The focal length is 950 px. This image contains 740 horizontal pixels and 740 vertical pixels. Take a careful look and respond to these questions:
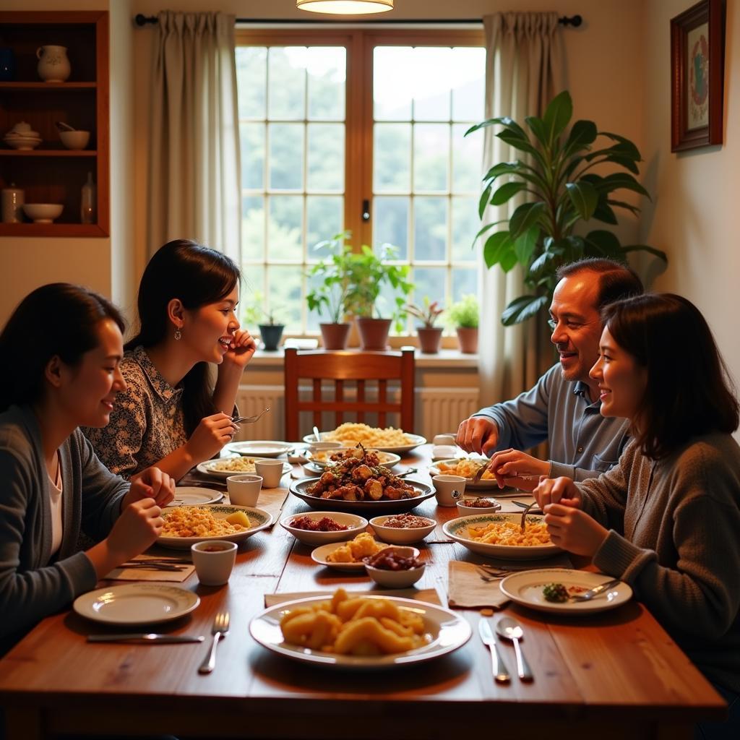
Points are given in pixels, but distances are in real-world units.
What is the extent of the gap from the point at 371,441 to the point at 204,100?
233 cm

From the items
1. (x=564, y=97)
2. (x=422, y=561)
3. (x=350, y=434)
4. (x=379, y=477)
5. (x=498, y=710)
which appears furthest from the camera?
(x=564, y=97)

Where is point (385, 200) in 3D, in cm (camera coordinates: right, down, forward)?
(8, -85, 474)

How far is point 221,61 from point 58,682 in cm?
371

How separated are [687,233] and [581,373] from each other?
1748mm

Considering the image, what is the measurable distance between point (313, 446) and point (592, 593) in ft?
4.42

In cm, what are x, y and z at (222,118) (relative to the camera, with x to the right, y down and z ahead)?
(-70, -119, 448)

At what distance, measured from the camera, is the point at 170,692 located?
1.18 metres

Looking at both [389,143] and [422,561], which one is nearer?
[422,561]

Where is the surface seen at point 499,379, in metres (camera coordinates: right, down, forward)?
(0.61, 0.04, 4.42)

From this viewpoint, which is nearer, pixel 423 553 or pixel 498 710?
pixel 498 710

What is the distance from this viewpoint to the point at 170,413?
2.53 m

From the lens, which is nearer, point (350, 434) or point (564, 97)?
point (350, 434)

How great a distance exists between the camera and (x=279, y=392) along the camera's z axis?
14.8 ft

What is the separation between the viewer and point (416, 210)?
4754mm

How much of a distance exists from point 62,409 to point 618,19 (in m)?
3.68

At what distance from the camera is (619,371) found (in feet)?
5.59

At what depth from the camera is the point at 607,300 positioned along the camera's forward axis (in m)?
2.39

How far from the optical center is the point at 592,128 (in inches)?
161

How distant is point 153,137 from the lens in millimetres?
4453

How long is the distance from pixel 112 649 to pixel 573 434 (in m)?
1.53

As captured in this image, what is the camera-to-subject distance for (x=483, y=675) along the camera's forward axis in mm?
1245

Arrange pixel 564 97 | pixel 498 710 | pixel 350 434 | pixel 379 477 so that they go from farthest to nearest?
pixel 564 97, pixel 350 434, pixel 379 477, pixel 498 710
